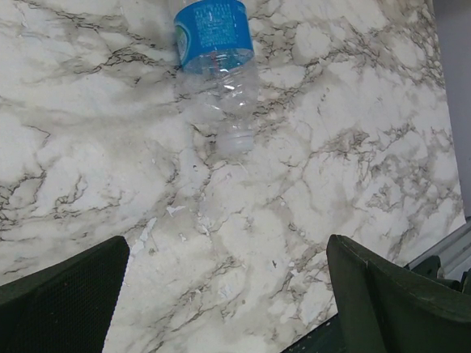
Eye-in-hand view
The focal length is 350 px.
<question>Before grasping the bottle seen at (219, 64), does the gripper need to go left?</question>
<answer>yep</answer>
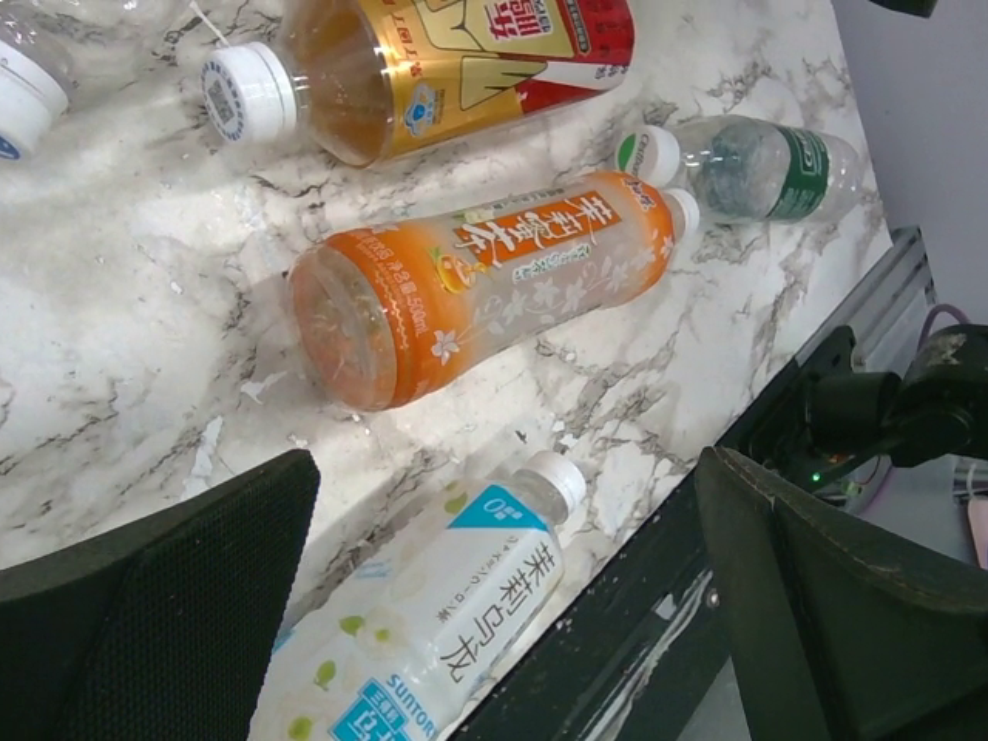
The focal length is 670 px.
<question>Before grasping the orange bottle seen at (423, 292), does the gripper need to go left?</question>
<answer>yep</answer>
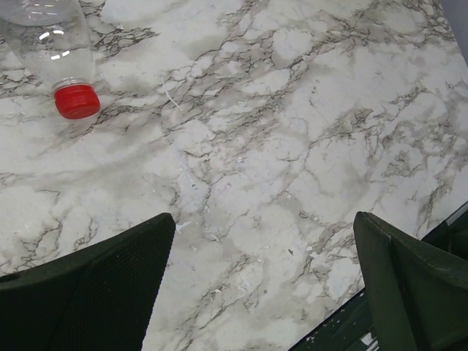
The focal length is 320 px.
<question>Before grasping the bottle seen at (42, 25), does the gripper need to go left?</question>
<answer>yep</answer>
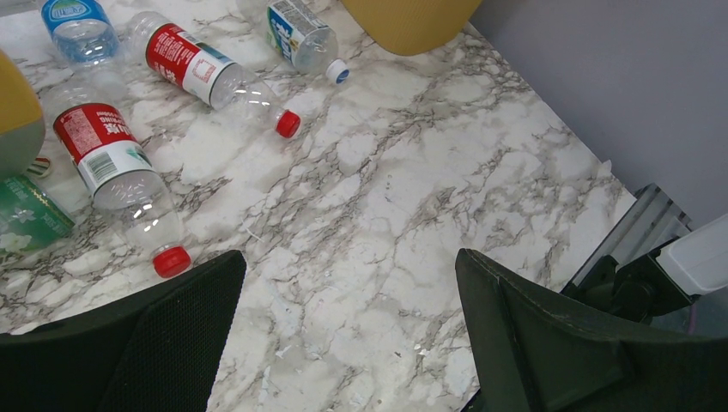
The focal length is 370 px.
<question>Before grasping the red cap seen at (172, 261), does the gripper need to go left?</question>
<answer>yep</answer>
